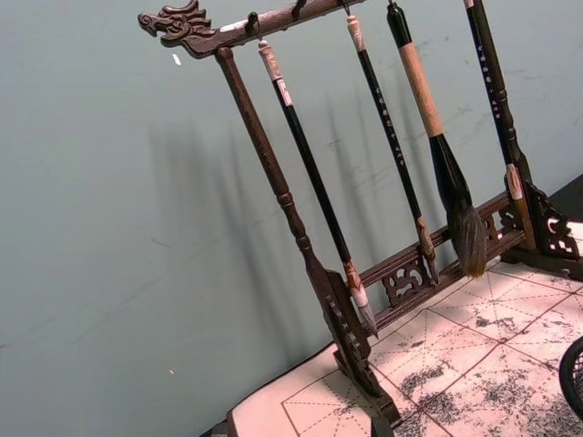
In the comparison between the spot at column 479, row 89 and the spot at column 277, row 105, the closer to the camera is the spot at column 277, row 105.
The spot at column 288, row 420 and the spot at column 272, row 256 differ in depth, and the closer of them is the spot at column 288, row 420.
Looking at the spot at column 9, row 175 and the spot at column 319, row 109, the one further back is the spot at column 319, row 109.
The distance between the lens and the spot at column 204, row 116 is 46 centimetres.
The vector from the spot at column 272, row 256 to the spot at column 204, row 116 has a length of 21 centimetres.
